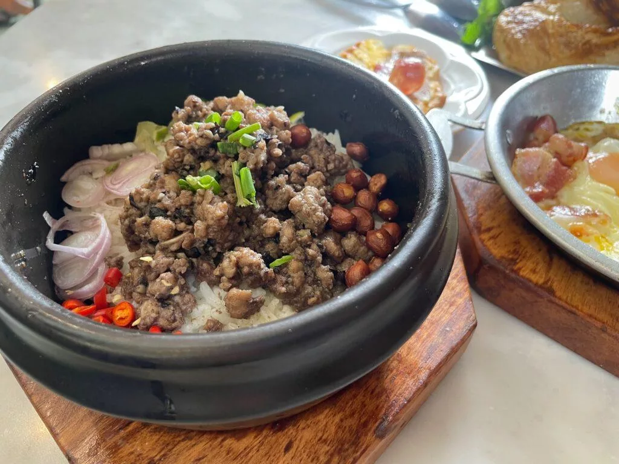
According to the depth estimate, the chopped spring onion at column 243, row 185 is 30.7 cm from the camera.
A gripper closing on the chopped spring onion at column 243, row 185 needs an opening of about 0.8 cm.
